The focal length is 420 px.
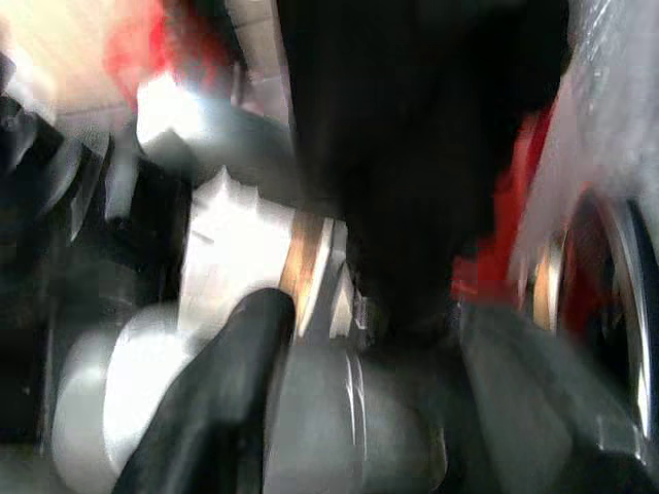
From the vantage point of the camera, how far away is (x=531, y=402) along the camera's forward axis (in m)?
0.068

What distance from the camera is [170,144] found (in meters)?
0.375

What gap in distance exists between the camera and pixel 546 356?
6.9cm

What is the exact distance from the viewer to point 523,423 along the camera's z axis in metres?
0.071

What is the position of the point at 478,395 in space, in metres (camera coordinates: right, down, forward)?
(0.031, 0.030, 0.085)

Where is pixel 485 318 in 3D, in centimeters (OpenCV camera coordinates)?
(3.3, 1.4, 8.7)

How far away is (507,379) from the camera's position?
0.249ft

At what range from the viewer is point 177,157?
37.6cm

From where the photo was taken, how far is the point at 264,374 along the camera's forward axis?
6.6 centimetres

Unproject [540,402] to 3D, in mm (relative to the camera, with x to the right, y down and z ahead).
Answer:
(34, 24, 66)

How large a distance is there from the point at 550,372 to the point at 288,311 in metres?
0.049

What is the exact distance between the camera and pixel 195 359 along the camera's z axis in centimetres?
6.9

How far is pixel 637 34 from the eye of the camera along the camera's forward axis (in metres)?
0.208
